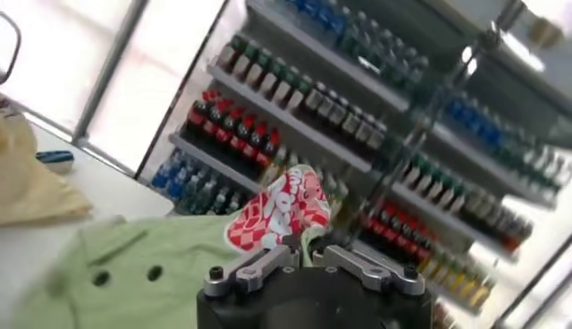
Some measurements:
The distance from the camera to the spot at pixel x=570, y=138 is 161 cm.
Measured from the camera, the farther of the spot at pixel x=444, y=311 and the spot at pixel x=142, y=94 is the spot at pixel x=142, y=94.
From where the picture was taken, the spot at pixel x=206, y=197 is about 141 cm away.
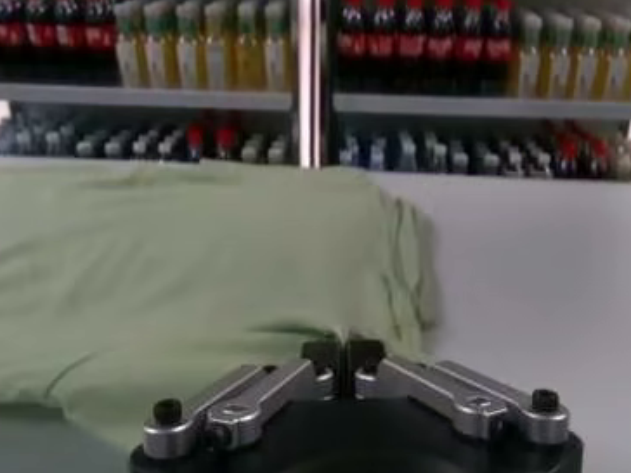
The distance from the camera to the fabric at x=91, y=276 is 44 cm.
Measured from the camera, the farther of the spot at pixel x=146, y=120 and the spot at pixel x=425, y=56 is the spot at pixel x=146, y=120.
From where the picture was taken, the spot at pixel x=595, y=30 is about 133 cm away.
